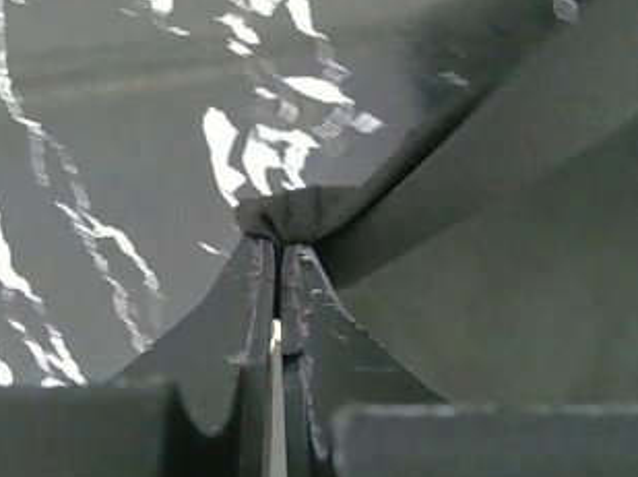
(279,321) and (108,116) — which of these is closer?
(279,321)

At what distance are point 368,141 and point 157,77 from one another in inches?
2.64

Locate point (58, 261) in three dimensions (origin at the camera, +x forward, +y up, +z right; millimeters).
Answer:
(265, -7, -86)

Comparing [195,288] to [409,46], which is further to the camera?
[195,288]

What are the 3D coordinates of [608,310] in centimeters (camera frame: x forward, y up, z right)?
(19.3, -1.7, 6.8)

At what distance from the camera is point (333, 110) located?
20.6cm

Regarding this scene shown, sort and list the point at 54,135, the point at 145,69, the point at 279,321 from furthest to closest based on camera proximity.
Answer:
the point at 54,135 > the point at 145,69 > the point at 279,321

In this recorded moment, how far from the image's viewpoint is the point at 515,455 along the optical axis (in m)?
0.03

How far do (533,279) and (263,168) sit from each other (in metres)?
0.08

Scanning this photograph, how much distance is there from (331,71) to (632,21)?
72 mm

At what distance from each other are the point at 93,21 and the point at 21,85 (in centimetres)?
3.8

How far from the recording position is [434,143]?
0.20 meters

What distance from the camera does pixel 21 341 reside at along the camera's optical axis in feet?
0.93

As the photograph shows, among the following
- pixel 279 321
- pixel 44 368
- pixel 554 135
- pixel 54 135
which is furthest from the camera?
pixel 44 368

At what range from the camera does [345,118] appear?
0.674ft

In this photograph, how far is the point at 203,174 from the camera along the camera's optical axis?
23.0 cm

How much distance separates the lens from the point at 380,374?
8.9cm

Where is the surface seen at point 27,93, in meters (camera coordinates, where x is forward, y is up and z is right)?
(0.252, 0.046, -0.094)

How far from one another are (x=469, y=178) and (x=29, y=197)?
0.482 feet

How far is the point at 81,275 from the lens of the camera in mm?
262

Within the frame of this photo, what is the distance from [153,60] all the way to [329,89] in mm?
56

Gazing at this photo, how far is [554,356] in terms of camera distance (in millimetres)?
208

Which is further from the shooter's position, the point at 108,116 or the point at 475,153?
the point at 108,116
